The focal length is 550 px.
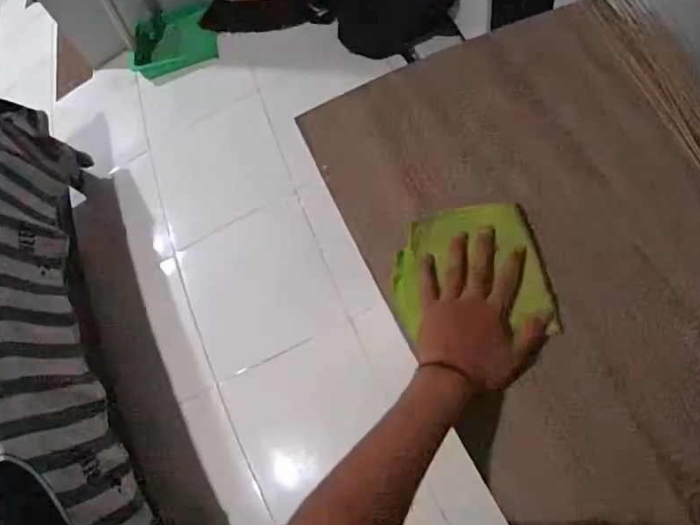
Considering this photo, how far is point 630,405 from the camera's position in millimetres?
498

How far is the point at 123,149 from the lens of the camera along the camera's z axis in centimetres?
182.7

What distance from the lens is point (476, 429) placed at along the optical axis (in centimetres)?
52.3

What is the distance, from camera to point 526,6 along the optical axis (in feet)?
3.637

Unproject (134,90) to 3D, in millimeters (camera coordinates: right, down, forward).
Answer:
(-865, -664, 1930)

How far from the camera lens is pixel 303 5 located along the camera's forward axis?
177.1cm

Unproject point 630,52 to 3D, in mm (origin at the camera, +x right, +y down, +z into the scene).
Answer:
(371, -300, 638)

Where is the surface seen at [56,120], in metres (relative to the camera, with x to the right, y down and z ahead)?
(-1.220, -0.577, 1.931)

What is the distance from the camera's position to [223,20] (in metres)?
1.812

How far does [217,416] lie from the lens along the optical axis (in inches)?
54.36

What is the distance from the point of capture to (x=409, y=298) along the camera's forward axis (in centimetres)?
57.5

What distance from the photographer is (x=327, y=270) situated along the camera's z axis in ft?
4.842
